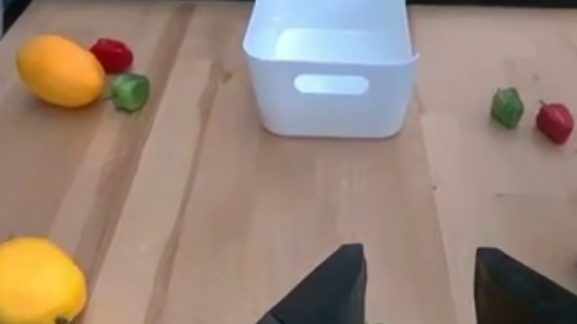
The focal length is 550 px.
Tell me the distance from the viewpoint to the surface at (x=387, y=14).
558 mm
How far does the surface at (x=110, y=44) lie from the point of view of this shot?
545 mm
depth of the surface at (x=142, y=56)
578 mm
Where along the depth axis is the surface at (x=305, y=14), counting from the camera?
571 mm
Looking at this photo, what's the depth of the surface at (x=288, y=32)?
571 mm
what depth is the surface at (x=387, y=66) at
408 mm
